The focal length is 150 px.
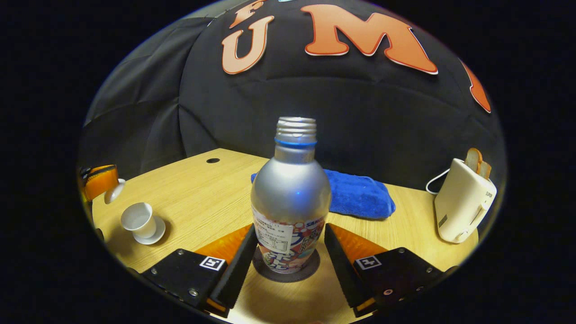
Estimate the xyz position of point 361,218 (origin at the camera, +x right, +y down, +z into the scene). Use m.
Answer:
(0.151, 0.125, 0.255)

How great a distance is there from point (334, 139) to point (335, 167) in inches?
3.71

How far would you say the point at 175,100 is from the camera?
0.55m

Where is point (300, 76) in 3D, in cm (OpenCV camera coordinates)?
(2.9, -26.3, 30.8)

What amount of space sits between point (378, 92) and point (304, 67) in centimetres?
19.6

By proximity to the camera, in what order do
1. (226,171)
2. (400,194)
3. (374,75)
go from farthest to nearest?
(226,171)
(400,194)
(374,75)

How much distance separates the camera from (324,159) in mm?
411

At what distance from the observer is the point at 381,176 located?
0.35 m

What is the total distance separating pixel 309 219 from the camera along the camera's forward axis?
0.273 ft

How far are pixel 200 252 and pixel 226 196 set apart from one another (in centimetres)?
25.7

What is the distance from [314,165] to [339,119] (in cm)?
29.2

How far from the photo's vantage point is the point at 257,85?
14.76 inches

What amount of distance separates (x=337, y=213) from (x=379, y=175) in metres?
0.19

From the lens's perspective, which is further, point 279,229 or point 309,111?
point 309,111

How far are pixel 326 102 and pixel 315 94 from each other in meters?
0.04

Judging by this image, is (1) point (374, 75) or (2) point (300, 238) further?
(1) point (374, 75)

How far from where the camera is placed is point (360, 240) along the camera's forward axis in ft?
0.32

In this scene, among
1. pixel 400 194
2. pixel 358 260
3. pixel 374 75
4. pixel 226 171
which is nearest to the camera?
pixel 358 260

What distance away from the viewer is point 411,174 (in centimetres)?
30.5

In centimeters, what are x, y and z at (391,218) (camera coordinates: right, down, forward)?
(22.5, 13.3, 23.8)

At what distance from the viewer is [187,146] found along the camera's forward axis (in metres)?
0.69

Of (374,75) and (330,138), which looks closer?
(374,75)

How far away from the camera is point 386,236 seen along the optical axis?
7.74 inches
